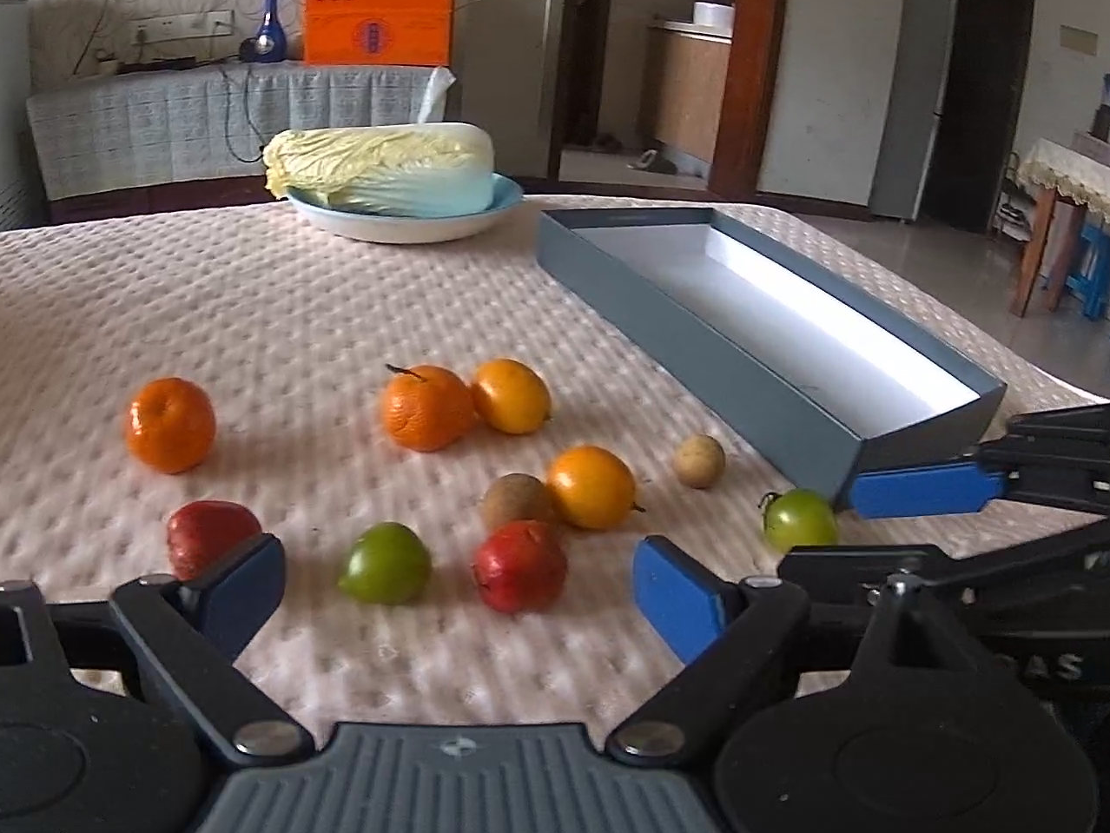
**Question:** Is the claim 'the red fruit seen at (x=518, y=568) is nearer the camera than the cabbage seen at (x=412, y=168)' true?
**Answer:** yes

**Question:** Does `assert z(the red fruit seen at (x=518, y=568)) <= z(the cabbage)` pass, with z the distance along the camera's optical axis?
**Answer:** yes

